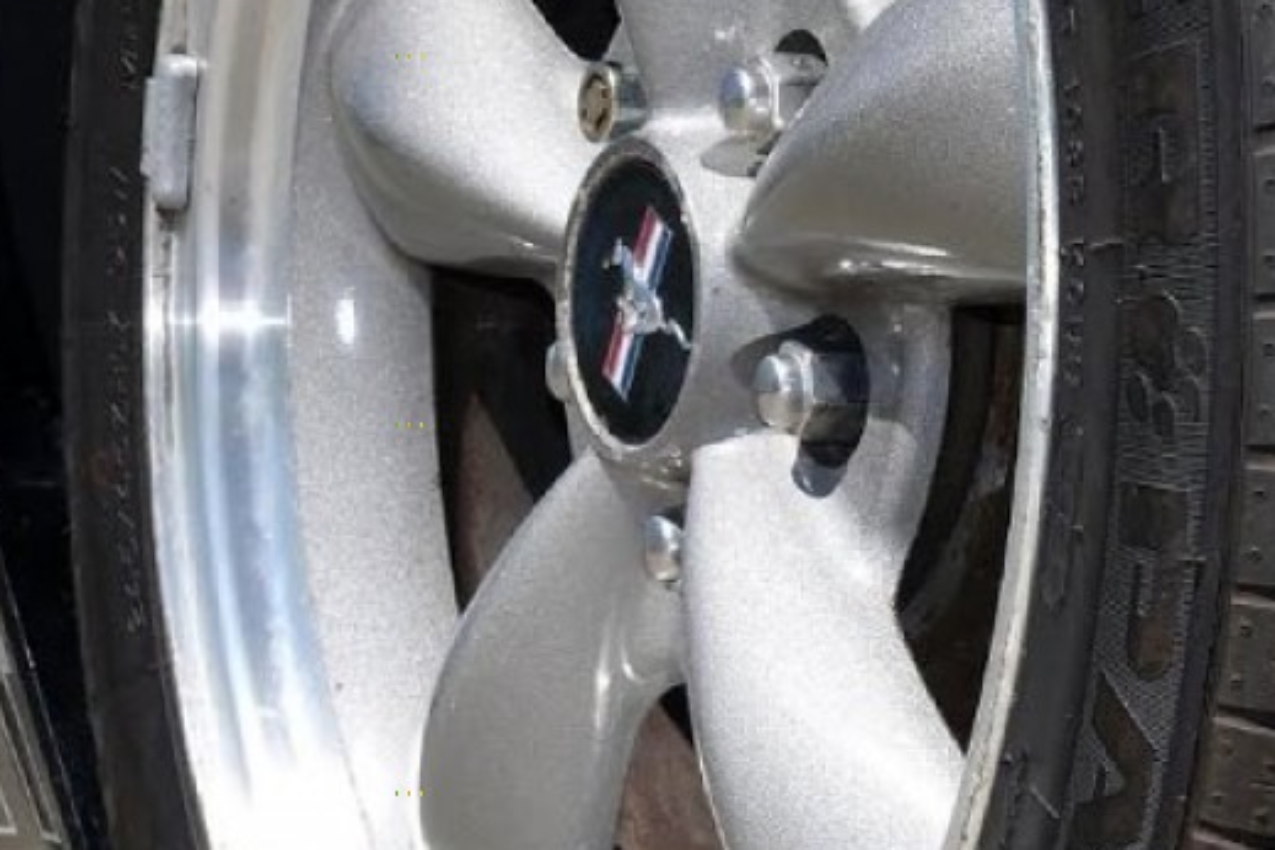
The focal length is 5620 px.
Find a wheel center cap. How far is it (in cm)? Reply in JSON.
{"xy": [632, 296], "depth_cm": 125.9}
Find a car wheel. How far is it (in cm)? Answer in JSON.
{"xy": [1064, 760], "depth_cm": 105.0}
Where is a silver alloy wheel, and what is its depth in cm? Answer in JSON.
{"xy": [598, 593], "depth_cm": 131.9}
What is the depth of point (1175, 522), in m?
1.02
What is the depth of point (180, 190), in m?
1.36
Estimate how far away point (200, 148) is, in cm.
136.5
